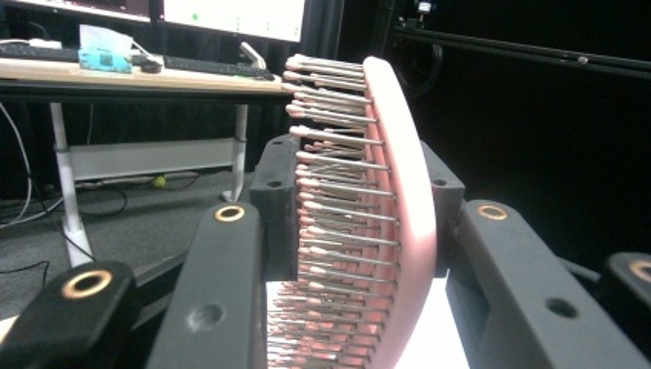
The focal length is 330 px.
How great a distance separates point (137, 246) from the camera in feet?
4.67

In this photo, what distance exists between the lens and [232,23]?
1417mm

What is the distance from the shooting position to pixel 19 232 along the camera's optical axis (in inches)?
53.43

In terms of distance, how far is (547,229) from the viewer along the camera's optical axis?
3.343 feet

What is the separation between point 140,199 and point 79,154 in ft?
1.51

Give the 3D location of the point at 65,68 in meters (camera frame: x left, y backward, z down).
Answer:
(0.739, -0.936, -0.330)

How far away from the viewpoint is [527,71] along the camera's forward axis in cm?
102.7

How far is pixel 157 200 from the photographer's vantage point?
1772 mm

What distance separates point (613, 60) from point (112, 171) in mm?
1789

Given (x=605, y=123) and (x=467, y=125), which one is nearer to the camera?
(x=605, y=123)

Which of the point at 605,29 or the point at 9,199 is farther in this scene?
the point at 9,199

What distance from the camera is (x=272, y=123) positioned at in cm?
221.0

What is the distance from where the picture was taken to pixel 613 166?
0.88 meters

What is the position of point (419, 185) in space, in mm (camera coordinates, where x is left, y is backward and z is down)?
(-23, -80, 0)

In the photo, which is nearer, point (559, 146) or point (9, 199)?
point (559, 146)

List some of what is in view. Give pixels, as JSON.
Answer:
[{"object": "bristles", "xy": [338, 200]}]

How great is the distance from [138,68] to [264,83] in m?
0.43

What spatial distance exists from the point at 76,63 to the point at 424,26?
119.6cm
